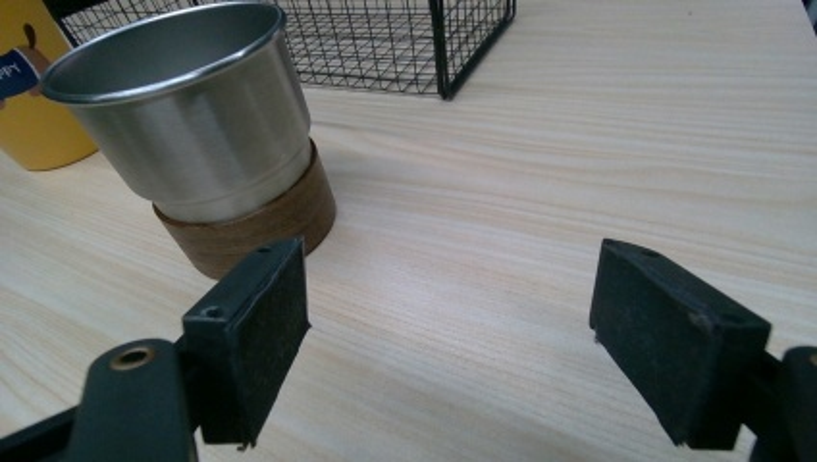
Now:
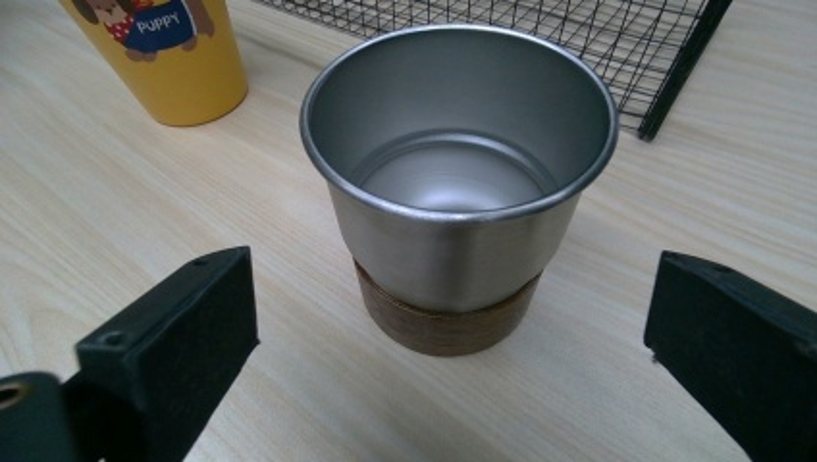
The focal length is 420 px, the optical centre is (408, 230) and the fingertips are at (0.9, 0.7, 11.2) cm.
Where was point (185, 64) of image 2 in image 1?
[37, 109]
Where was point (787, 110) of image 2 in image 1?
[562, 59]
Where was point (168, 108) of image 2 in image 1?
[30, 153]
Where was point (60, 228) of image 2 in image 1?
out of view
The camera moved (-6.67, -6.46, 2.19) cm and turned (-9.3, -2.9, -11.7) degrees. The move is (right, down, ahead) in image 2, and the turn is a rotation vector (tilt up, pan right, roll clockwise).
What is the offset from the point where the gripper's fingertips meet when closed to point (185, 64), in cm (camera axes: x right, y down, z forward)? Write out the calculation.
Match in image 1: (37, 109)
Lens distortion: small
With the camera's turn undone = (37, 109) rotated by (9.3, 2.9, 11.7) degrees = (87, -37)
Parallax in y = -37 − 64 = -101 px
Pixels from centre = -37 − 230 = -267 px
Depth = (focal length × move down − pixels from centre × move ahead) / parallax = (420 × (-6.46) − (-267) × 2.19) / (-101) = (-2713.2 − (-584.73)) / (-101) = -2128.47 / (-101) = 21.1 cm
Right of the camera = (x − centre x) × depth / focal length = (185 − 408) × 21.1 / 420 = -11.2 cm
Down from the camera = (y − centre y) × depth / focal length = (64 − 230) × 21.1 / 420 = -8.3 cm
Offset = (right, down, depth) − fingertips = (-11.2, -8.3, 21.1) − (0.9, 0.7, 11.2) = (-12.1, -9.0, 9.9) cm
Is that point where the fingertips would close? no
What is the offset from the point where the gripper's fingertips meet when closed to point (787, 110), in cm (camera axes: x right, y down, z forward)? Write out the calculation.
Match in image 1: (562, 59)
Lens distortion: small
With the camera's turn undone = (562, 59) rotated by (9.3, 2.9, 11.7) degrees = (642, 11)
Parallax in x = 642 − 787 = -145 px
Pixels from centre = 642 − 408 = 234 px
Depth = (focal length × move right − pixels from centre × move ahead) / parallax = (420 × (-6.67) − 234 × 2.19) / (-145) = (-2801.4 − 512.46) / (-145) = -3313.86 / (-145) = 22.9 cm
Right of the camera ≈ 20.9 cm
Down from the camera ≈ -6.6 cm
Offset = (right, down, depth) − fingertips = (20.9, -6.6, 22.9) − (0.9, 0.7, 11.2) = (20.0, -7.3, 11.7) cm
Is that point where the fingertips would close? no
